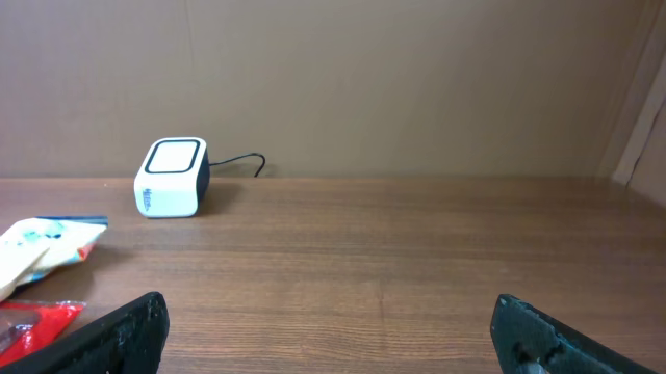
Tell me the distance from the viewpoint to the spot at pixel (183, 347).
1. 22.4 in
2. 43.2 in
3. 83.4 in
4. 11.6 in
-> 4
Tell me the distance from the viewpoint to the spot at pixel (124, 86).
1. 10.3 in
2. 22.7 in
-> 2
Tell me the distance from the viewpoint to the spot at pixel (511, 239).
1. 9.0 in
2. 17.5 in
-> 2
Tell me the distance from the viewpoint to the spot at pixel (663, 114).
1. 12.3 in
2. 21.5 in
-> 2
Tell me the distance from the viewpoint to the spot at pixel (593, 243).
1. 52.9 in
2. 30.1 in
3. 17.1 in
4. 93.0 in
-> 3
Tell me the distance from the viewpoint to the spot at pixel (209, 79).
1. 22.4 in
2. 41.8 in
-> 1
